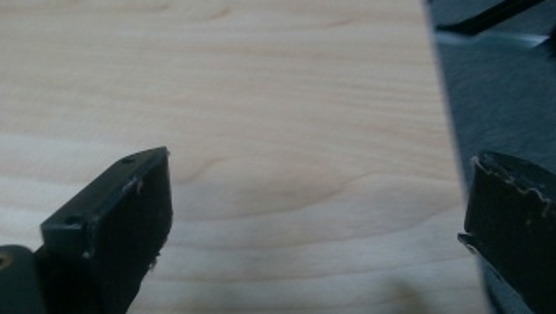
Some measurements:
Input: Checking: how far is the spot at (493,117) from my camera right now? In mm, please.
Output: around 943 mm
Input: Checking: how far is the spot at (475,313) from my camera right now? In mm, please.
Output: around 115 mm
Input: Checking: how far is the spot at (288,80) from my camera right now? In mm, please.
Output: around 173 mm
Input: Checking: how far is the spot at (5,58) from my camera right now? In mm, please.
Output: around 177 mm
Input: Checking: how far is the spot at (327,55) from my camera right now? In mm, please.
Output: around 185 mm
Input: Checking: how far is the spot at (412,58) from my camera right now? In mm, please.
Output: around 185 mm
